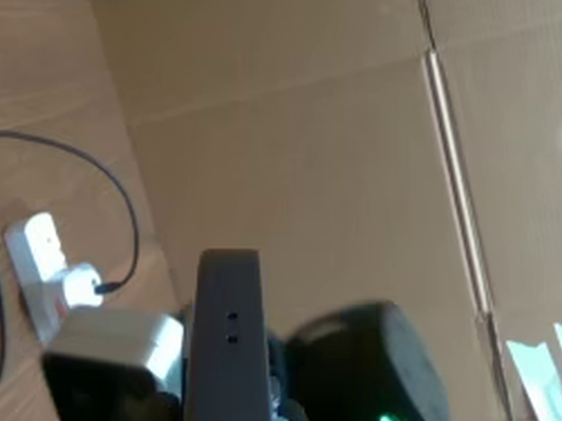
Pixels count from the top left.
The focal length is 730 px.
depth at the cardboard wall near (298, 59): 39.3 inches
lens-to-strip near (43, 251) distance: 27.1 inches
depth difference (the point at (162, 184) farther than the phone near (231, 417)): 39.5 inches
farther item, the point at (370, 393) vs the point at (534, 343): the point at (534, 343)
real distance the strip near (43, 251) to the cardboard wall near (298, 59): 18.5 inches
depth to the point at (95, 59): 39.1 inches
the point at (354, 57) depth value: 38.9 inches
